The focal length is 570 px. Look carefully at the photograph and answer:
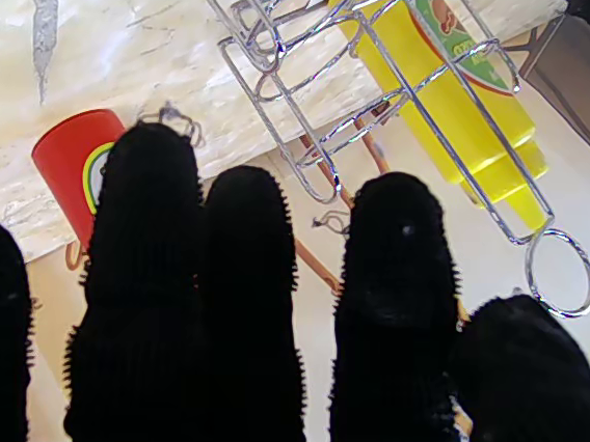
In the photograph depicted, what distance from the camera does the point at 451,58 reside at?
27.8cm

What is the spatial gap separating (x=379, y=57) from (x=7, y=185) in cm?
20.1

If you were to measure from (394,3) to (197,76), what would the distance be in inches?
4.04

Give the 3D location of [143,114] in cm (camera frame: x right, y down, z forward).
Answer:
(-8.1, -5.6, 29.9)

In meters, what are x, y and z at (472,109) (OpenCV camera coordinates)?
(0.085, -0.054, 0.283)

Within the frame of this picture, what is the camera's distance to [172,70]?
0.899 ft

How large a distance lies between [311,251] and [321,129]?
0.422 ft

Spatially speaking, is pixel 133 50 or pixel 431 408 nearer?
pixel 431 408

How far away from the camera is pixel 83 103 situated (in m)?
0.253

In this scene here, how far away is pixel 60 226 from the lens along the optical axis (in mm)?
392

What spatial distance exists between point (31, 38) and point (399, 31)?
173 millimetres

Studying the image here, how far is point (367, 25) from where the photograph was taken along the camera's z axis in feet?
0.864

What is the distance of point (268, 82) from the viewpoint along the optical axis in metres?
0.372

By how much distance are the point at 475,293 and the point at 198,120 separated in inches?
14.05

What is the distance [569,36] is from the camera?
0.812 m

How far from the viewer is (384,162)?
0.594 meters

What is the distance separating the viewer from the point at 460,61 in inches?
10.97

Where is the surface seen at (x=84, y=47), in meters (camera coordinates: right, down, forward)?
(-0.080, -0.066, 0.214)

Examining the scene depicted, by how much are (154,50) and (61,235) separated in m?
0.214
